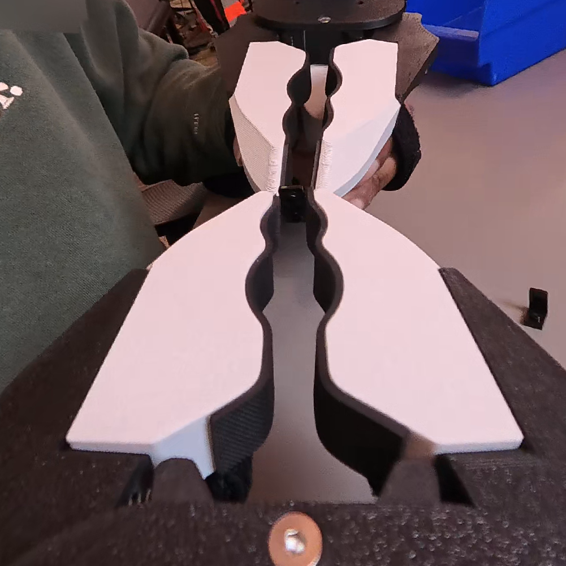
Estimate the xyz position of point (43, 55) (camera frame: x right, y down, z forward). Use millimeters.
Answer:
(-146, -142, 266)

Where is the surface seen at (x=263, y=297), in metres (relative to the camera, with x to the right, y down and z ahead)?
(-0.004, 0.002, 0.106)

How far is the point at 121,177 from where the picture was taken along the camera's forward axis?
29.8cm

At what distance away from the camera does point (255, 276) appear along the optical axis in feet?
0.32

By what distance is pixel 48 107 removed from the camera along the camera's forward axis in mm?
250

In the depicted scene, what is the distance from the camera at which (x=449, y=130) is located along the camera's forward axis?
0.35 m

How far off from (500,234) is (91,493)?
9.90 inches

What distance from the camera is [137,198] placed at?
308mm

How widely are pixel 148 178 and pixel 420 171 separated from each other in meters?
0.26

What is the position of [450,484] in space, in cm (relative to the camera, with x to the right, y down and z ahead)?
(2.2, 2.6, 6.4)

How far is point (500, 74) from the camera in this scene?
0.37m

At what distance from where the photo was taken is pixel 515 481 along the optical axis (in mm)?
62

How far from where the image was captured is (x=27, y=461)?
6.6 cm

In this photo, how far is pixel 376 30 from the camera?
18.8 cm
